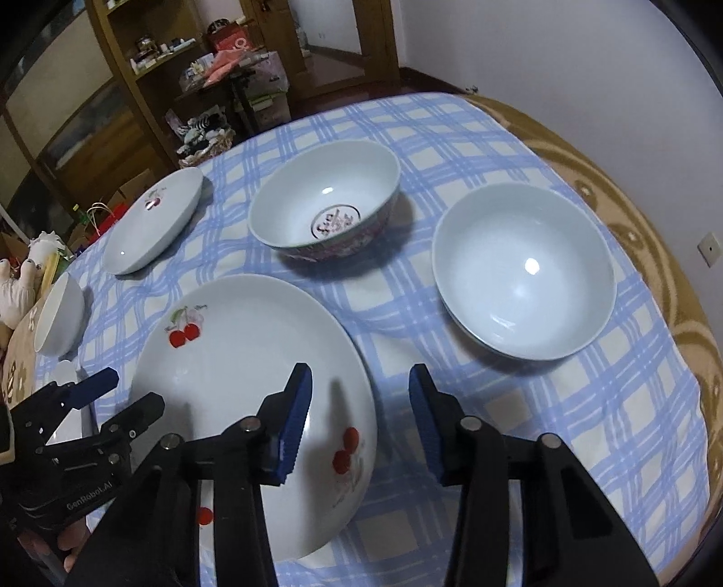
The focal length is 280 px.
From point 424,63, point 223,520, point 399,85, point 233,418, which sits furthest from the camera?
point 399,85

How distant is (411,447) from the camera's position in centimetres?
12.5

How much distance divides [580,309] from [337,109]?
38.7 centimetres

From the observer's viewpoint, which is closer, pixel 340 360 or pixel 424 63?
pixel 340 360

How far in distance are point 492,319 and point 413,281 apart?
5.9cm

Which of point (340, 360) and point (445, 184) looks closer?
point (340, 360)

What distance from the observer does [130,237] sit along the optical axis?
303mm

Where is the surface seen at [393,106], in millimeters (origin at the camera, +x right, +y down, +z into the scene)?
(46, -268, 318)

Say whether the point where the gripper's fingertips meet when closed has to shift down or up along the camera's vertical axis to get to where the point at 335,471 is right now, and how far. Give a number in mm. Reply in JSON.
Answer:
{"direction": "down", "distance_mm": 57}

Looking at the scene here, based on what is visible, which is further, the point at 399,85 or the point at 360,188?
the point at 399,85

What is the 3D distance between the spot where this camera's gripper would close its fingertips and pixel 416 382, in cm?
3.4

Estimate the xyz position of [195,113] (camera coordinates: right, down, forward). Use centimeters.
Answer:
(-85.7, -96.8, 101.6)

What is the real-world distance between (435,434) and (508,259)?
13.4cm

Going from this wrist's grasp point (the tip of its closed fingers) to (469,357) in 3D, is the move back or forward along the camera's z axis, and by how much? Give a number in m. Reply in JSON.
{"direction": "forward", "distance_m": 0.026}

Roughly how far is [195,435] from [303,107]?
187.9 cm

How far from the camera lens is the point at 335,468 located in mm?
132

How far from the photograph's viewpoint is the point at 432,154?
0.793ft

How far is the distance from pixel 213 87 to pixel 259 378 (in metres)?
1.510

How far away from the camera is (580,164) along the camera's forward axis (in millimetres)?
235

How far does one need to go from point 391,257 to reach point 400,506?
164 millimetres

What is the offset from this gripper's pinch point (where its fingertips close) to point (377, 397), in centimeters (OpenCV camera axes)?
(0.8, 1.4, 0.9)

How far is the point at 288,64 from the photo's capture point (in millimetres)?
1240

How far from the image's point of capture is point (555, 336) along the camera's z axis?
0.447 ft

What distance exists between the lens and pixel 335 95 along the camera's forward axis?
1503mm

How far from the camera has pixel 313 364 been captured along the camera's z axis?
0.163 m

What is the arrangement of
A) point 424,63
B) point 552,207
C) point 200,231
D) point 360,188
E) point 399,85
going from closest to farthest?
1. point 552,207
2. point 360,188
3. point 200,231
4. point 424,63
5. point 399,85

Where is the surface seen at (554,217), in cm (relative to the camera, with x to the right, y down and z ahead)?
(12.4, -5.2, 14.1)
